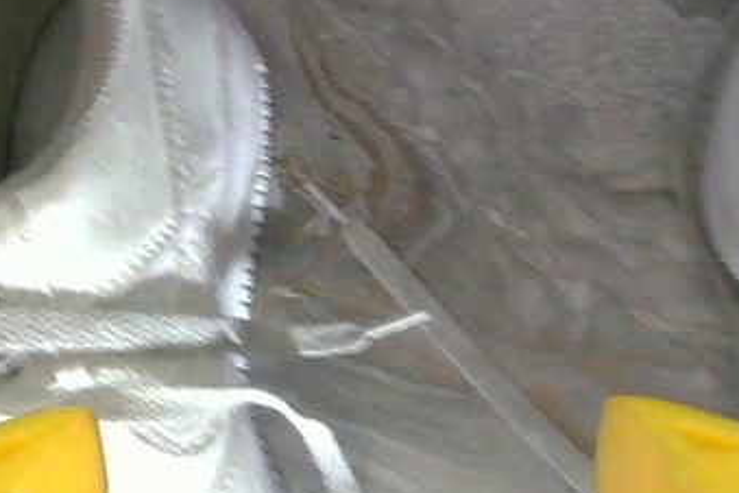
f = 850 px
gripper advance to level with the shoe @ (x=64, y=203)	7.6 centimeters.
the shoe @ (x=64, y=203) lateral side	Left.
